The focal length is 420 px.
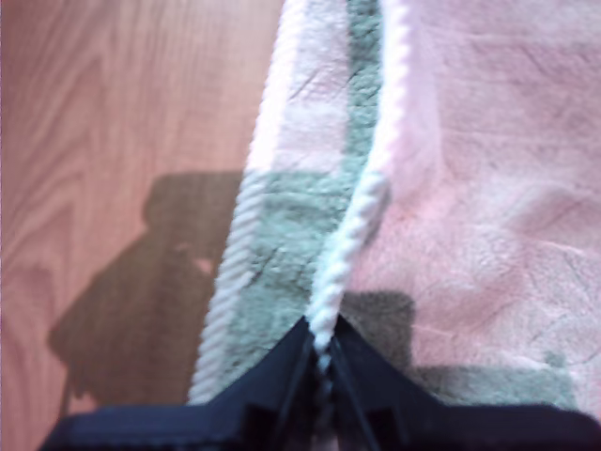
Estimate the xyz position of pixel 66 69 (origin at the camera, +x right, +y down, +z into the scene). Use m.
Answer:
(-0.117, -0.078, 0.207)

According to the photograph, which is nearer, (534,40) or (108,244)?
(534,40)

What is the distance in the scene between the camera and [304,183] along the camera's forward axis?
17.1cm

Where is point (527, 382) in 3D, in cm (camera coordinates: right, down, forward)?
(7.6, 5.3, 14.8)

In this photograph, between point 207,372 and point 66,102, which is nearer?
point 207,372

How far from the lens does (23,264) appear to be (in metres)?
0.194

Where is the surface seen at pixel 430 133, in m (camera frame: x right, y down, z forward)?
(0.049, -0.038, 0.168)

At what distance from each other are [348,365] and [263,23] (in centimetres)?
16.4

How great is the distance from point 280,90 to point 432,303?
10.9cm

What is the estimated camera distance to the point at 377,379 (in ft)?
0.290

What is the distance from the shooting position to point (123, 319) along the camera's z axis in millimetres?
184

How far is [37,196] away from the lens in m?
0.198

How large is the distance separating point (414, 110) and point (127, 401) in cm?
16.8

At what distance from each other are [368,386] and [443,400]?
0.271 feet

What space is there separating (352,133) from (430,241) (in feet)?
0.177

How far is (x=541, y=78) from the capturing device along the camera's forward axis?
0.164m

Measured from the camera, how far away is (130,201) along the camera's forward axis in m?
0.192

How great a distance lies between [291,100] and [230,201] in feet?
0.168

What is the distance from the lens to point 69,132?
0.201 metres

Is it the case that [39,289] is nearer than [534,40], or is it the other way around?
[534,40]

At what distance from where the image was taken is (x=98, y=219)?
19.3cm
